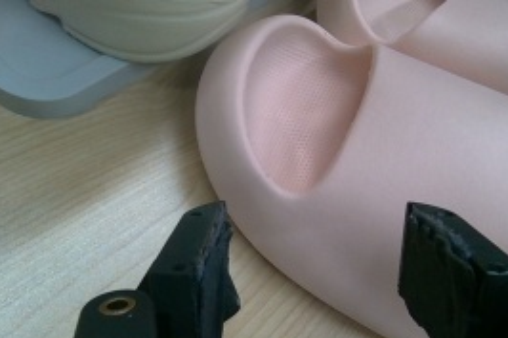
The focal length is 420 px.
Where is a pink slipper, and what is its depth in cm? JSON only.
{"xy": [310, 165], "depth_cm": 16.9}
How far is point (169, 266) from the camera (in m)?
0.075
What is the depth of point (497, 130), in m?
0.146
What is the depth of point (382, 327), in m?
0.170
